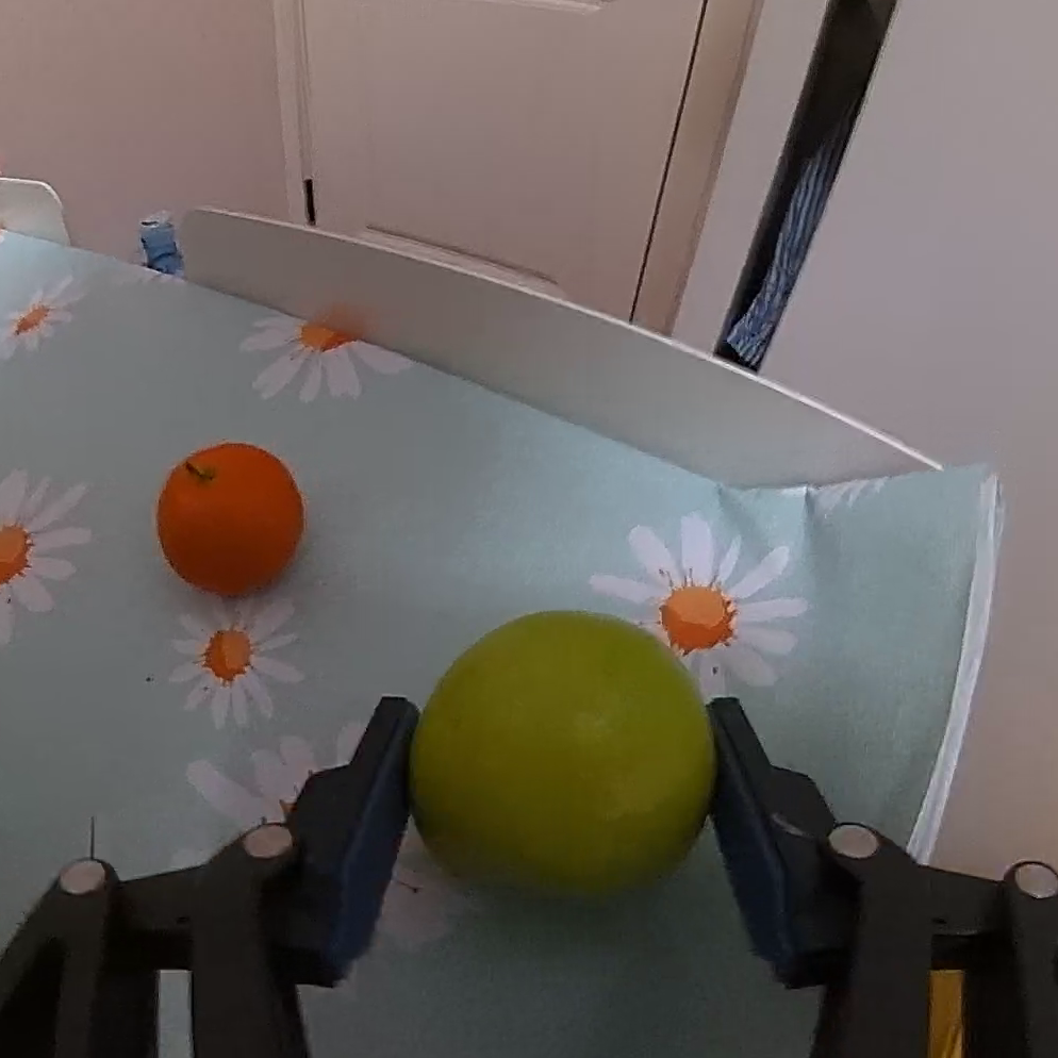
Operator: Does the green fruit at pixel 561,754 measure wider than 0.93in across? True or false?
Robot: true
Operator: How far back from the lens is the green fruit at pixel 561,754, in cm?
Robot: 8.8cm
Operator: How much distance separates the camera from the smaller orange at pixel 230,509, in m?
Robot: 0.129m
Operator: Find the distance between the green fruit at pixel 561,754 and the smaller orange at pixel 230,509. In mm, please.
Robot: 90mm
